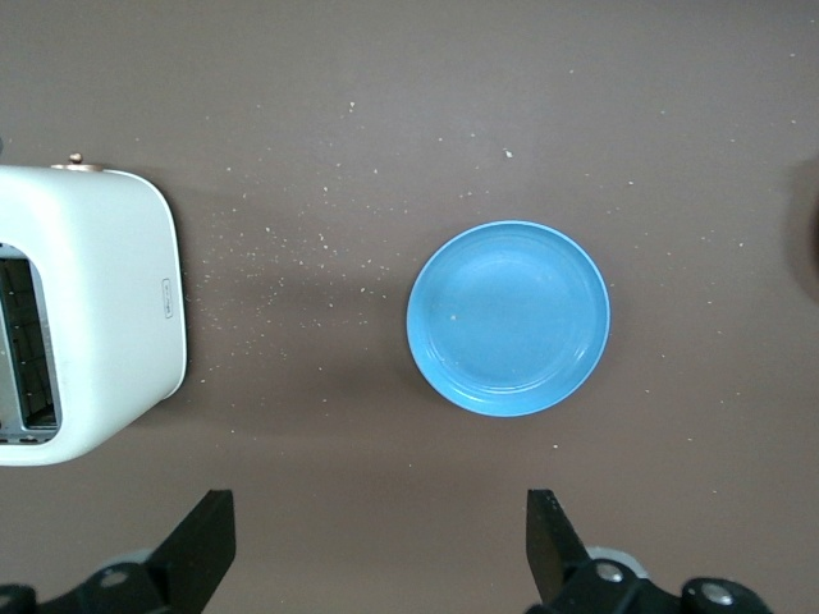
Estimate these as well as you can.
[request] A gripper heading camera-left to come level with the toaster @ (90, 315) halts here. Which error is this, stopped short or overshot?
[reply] stopped short
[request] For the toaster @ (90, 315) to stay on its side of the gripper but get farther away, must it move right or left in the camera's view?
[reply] left
